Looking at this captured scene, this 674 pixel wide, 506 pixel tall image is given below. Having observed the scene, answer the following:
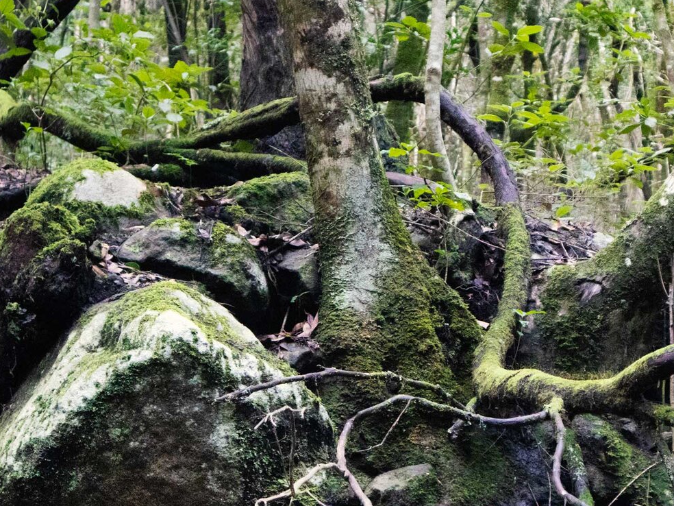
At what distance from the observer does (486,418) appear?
2619 millimetres

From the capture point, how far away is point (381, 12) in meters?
13.1

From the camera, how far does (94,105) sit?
742 cm

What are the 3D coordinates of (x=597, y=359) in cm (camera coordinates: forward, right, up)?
(386, 156, -64)

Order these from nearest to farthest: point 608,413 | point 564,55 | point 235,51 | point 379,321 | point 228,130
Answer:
point 608,413, point 379,321, point 228,130, point 235,51, point 564,55

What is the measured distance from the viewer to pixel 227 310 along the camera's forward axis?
3.57 m

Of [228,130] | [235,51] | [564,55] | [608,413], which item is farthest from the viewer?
[564,55]

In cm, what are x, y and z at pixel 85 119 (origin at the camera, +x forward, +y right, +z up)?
(732, -274, 146)

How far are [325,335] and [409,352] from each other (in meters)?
0.47

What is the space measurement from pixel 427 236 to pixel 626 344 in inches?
58.6

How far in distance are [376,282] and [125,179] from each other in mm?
2150

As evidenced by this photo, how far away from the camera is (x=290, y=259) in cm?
420

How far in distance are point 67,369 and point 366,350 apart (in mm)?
1446

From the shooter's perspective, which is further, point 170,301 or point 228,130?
point 228,130

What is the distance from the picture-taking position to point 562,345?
12.9 feet

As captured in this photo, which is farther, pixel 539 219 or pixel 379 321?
pixel 539 219

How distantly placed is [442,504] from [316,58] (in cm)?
245

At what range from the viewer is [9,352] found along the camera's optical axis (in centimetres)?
357

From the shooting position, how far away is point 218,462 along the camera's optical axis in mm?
2738

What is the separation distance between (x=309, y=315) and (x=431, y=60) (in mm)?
1906

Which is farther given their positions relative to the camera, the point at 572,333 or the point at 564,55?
the point at 564,55

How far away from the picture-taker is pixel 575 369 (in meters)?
3.86

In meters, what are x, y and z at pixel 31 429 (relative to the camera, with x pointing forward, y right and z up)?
(2.75, -1.26, -0.73)
